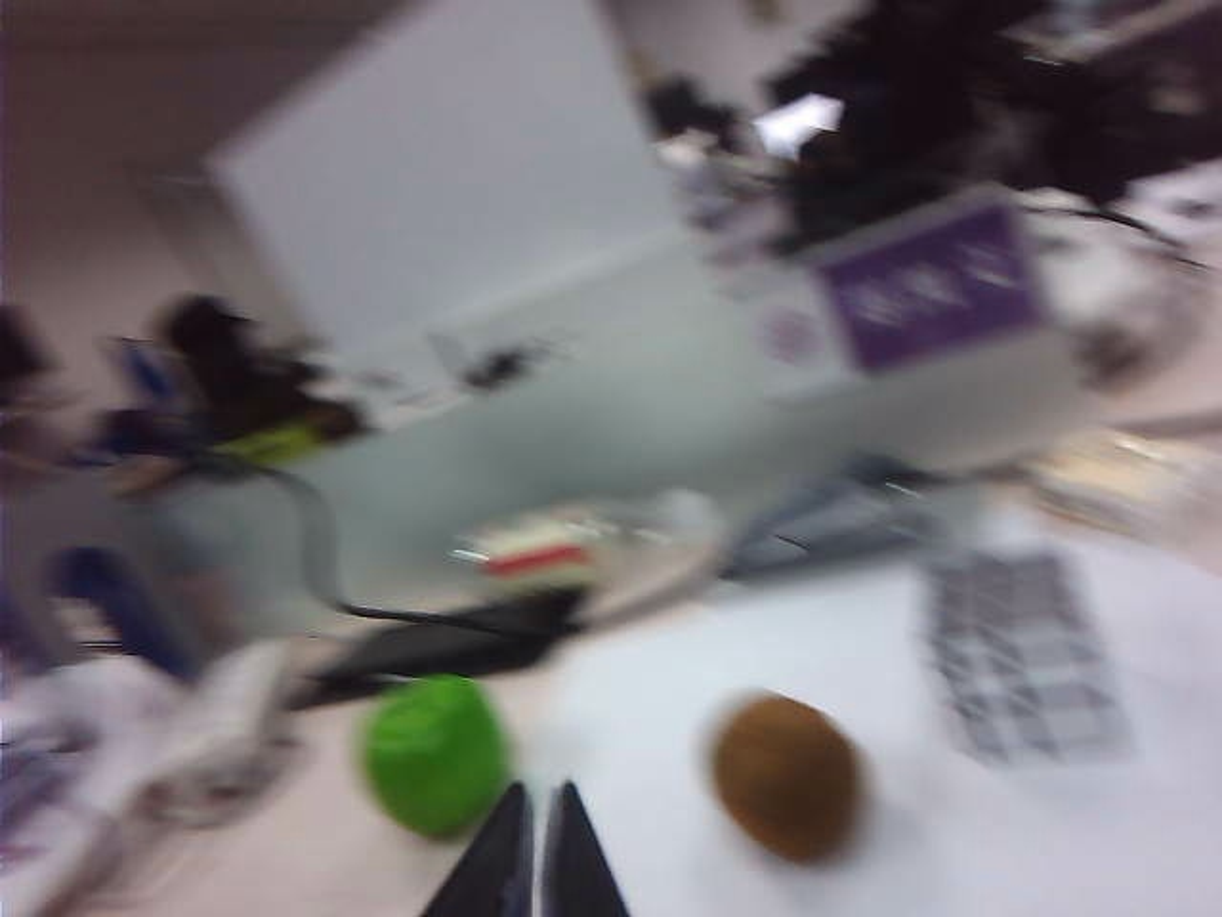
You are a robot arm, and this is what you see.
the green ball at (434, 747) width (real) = 7.1 cm
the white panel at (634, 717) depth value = 49.4 cm
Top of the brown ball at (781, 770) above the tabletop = 5.5 cm
